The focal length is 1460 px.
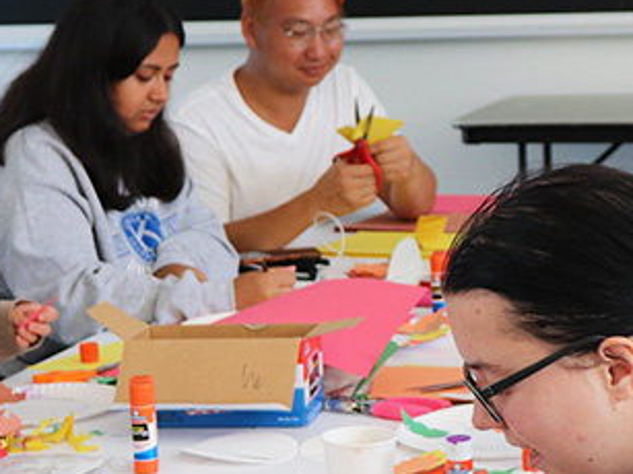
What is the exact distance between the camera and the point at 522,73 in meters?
5.19

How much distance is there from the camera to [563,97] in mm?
5074

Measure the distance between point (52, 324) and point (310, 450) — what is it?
0.95 meters

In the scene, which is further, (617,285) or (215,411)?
(215,411)

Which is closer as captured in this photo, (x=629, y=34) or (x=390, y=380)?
(x=390, y=380)

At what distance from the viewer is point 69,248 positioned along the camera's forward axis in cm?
267

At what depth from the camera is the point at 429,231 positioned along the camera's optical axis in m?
3.24

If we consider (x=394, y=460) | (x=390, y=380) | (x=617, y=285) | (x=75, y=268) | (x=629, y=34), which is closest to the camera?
(x=617, y=285)

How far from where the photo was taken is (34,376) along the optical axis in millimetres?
2237

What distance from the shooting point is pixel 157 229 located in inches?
117

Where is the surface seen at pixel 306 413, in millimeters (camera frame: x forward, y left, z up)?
(1941, 13, -234)

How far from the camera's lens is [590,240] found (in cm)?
103

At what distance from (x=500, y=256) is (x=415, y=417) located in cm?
91

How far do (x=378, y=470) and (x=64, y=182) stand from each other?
52.8 inches

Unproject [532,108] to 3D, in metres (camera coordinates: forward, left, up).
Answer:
(4.86, -0.72, 0.43)

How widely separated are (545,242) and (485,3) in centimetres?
418

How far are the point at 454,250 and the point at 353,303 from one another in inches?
51.4

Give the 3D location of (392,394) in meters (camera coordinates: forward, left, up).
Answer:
(2.06, -0.11, -0.22)

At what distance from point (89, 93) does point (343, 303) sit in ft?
2.31

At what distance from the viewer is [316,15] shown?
3440 mm

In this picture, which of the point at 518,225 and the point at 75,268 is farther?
the point at 75,268

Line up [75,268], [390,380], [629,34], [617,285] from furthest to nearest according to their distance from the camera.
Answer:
1. [629,34]
2. [75,268]
3. [390,380]
4. [617,285]

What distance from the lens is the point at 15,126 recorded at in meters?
2.79
